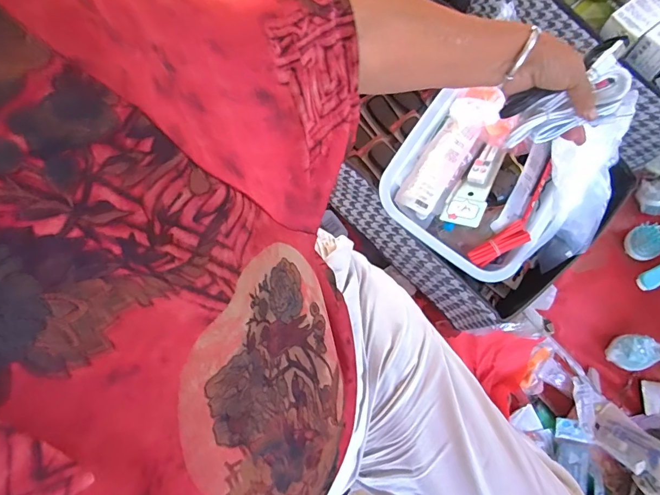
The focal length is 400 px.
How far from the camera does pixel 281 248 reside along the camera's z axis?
8.42 inches

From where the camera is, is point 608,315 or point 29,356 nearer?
point 29,356

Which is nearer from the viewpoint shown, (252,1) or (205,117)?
(205,117)

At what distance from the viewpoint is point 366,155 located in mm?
656

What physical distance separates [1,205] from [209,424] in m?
0.117

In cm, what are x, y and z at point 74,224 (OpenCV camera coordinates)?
(-7.0, -0.6, 12.1)

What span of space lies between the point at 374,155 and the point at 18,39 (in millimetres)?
573

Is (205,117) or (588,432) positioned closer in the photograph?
(205,117)

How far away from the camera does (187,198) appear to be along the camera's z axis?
0.498 feet

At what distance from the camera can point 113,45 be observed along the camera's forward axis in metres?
0.123

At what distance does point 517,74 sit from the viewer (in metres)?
0.365

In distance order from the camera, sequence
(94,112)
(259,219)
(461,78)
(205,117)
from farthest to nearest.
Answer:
1. (461,78)
2. (259,219)
3. (205,117)
4. (94,112)

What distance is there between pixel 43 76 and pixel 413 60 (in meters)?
0.256

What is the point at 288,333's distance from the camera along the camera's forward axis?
0.720 feet

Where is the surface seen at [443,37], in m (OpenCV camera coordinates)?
(0.089, -0.164, 0.308)

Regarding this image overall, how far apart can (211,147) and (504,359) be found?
71.1 centimetres

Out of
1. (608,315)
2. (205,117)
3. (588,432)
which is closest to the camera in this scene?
(205,117)

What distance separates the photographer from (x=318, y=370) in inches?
9.20

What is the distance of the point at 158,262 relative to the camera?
141 mm

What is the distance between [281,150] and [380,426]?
0.279 m

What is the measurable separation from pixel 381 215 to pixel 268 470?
16.51 inches

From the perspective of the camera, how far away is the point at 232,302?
6.79 inches

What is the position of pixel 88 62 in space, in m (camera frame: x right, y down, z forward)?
(-0.064, -0.050, 0.117)
